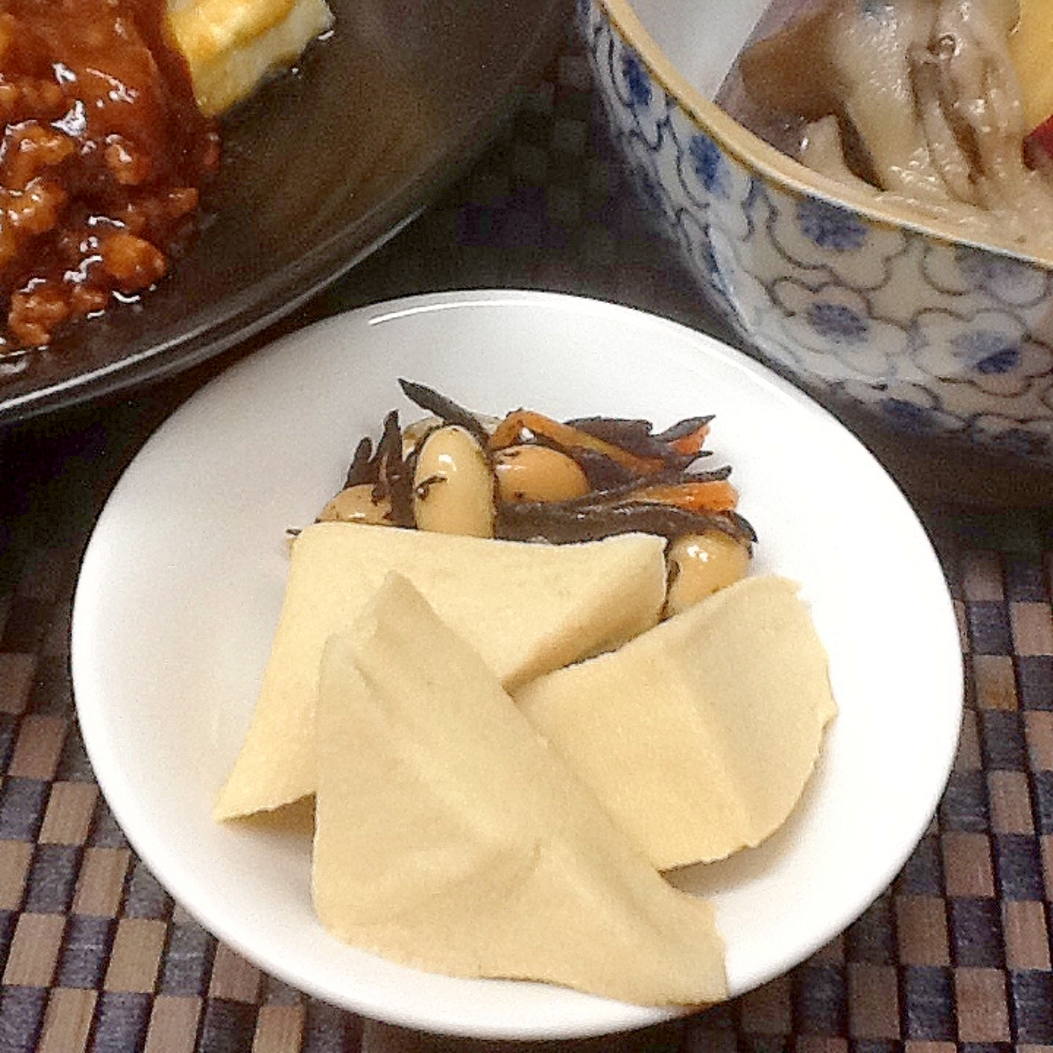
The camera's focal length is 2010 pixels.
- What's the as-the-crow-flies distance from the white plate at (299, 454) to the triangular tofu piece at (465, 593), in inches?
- 1.8 inches
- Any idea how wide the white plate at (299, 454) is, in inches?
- 5.1 inches
